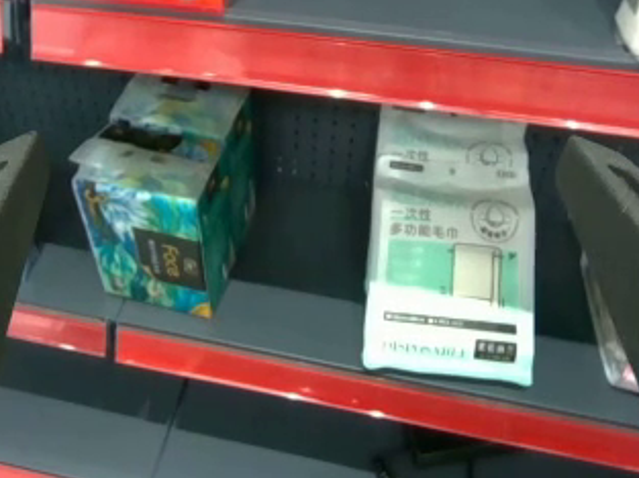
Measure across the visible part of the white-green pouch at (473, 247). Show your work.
Real span: about 16.4 cm
Edges: (371, 241), (532, 252)
Span in the image = sqrt((532 - 371)^2 + (252 - 241)^2) = 161 px
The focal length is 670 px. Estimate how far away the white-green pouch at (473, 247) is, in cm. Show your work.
Distance from the camera = focal length * real span / span in the image = 670 * 16.4 / 161 = 68.2 cm
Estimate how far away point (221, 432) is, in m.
0.96
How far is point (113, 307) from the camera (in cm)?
71.9
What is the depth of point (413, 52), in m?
0.43
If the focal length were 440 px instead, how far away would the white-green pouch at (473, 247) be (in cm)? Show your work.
Distance from the camera = focal length * real span / span in the image = 440 * 16.4 / 161 = 44.8 cm
